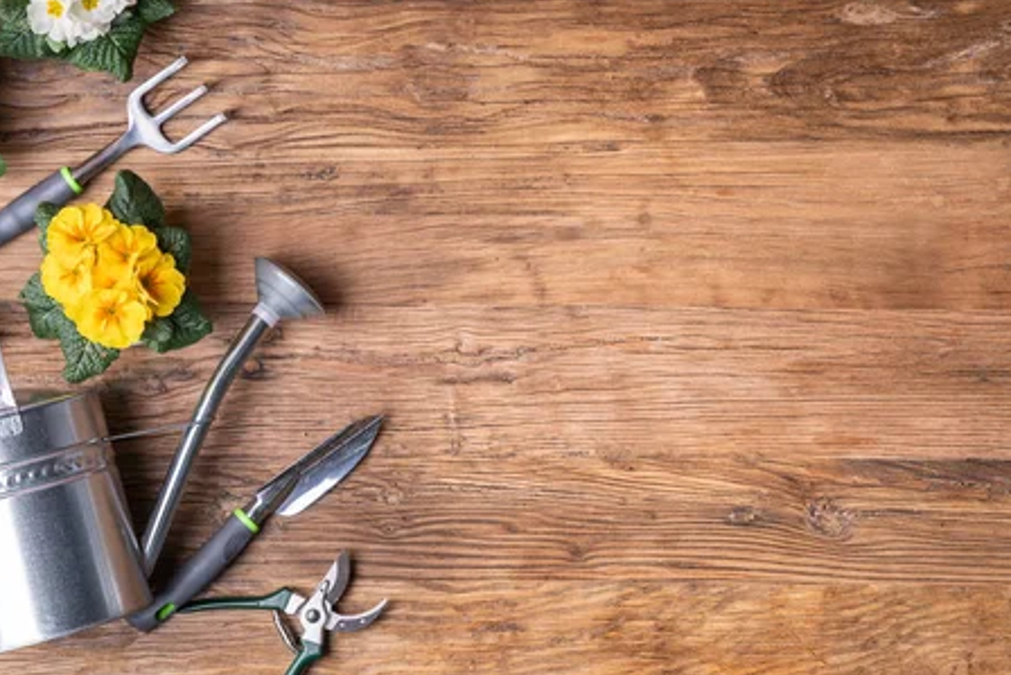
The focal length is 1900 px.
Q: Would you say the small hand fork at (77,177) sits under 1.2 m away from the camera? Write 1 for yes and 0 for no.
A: 0
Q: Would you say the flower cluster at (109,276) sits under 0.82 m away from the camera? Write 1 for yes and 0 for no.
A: 0
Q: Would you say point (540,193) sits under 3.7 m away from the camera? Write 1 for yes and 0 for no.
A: 1
